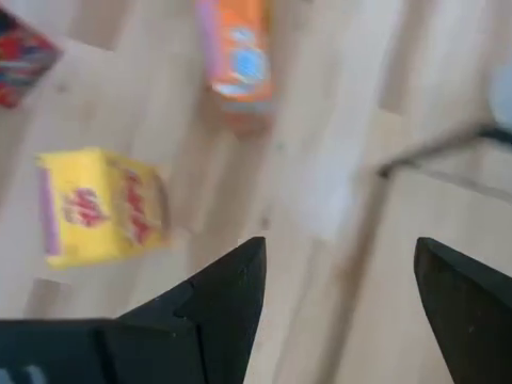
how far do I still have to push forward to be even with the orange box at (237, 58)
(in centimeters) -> About 15.0 cm.
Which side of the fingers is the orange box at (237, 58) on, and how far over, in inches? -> 2.3 in left.
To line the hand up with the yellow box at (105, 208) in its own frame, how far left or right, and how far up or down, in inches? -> 5.5 in left and 1.1 in down.
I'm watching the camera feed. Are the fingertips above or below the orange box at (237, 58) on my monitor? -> Below.
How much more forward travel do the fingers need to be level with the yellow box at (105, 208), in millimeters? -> About 103 mm.
